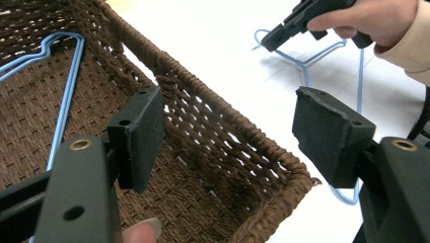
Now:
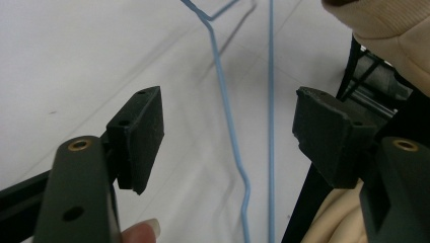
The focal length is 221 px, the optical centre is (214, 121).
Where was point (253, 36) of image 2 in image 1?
[336, 77]
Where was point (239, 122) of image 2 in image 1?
hidden
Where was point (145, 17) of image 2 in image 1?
[260, 57]
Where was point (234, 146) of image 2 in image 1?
hidden
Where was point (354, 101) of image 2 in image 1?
hidden
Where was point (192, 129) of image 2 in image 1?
hidden
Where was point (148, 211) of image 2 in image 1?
hidden
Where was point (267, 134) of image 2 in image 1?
hidden
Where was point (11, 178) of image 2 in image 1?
hidden
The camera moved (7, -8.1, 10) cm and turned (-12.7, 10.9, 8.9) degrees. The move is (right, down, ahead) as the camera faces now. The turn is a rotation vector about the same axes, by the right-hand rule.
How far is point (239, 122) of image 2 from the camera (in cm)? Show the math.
In image 1: hidden, so can't triangulate
Depth by eye ≈ 23.2 cm
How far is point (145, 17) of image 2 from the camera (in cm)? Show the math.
In image 1: (260, 57)
Lens distortion: small
Without the rotation = (260, 57) rotated by (12.7, -10.9, -8.9) degrees = (204, -3)
Shift in x = 204 - 145 = 59 px
Pixels from centre = 204 - 214 = -10 px
Depth = (focal length × move right - pixels from centre × move ahead) / shift = (221 × 7 - (-10) × 10) / 59 = (1547 - (-100)) / 59 = 1647 / 59 = 27.9 cm
